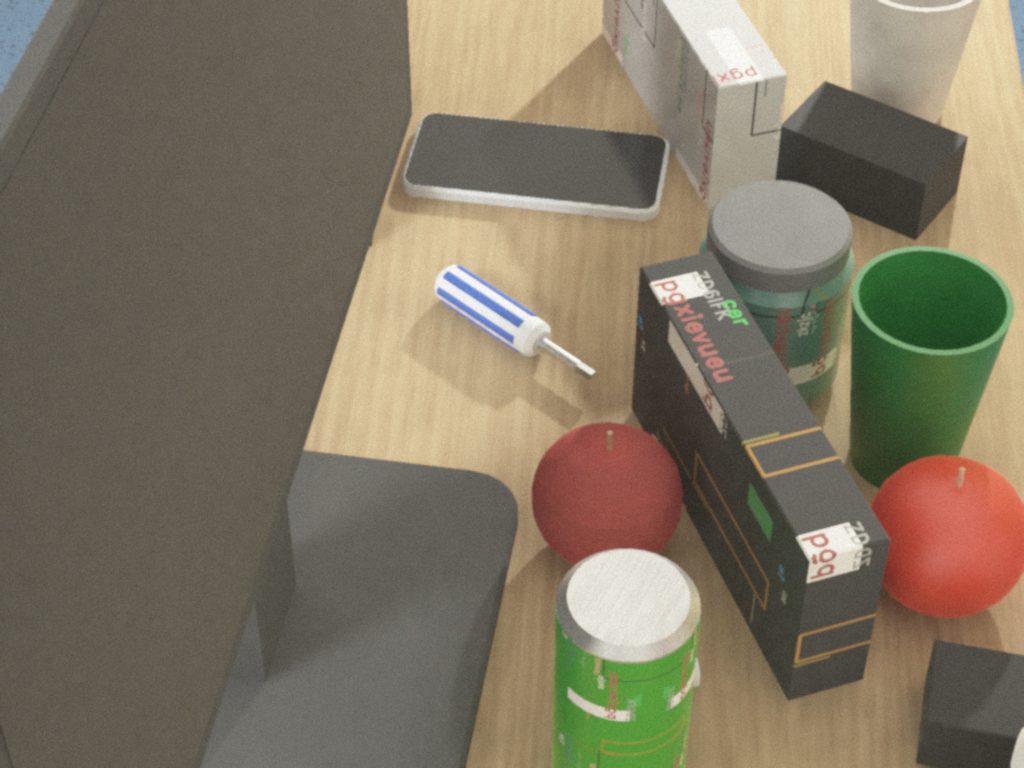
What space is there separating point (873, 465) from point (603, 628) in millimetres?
263

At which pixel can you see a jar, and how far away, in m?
[788,272], 0.939 m

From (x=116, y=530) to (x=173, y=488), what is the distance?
0.057 m

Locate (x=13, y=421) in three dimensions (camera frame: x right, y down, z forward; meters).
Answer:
(-0.124, 0.009, 0.510)

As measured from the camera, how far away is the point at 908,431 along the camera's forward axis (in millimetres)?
931

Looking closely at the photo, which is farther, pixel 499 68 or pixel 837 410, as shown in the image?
pixel 499 68

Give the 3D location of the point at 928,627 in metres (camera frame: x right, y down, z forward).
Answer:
(0.184, 0.108, 0.911)

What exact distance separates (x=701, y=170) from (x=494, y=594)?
30.7 centimetres

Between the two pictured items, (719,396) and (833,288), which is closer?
(719,396)

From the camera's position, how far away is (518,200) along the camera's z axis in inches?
43.68

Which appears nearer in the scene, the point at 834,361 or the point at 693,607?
the point at 693,607

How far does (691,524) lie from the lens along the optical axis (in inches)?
37.55

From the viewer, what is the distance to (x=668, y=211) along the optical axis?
3.652 ft

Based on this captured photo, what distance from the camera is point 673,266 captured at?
941 millimetres

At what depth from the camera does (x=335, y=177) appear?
0.851 meters

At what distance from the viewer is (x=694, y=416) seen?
0.915 metres

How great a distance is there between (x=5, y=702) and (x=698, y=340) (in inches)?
17.51

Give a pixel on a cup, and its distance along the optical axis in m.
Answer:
(910, 381), 0.905 m

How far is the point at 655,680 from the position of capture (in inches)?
29.35
